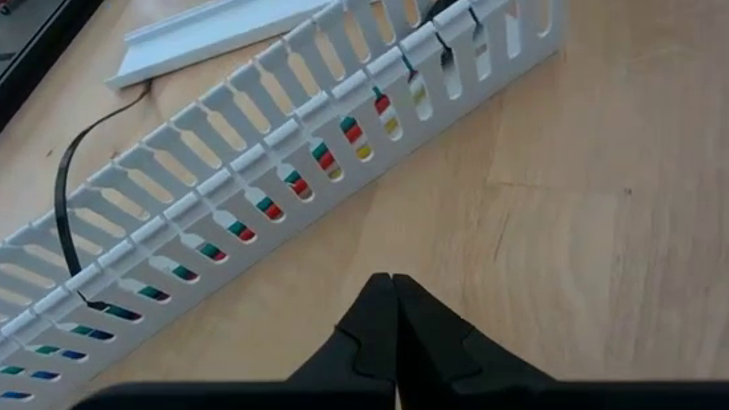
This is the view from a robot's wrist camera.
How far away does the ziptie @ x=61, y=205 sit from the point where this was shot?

170 mm

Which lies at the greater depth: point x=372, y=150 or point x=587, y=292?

point x=372, y=150

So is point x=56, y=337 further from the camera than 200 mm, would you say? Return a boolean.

false

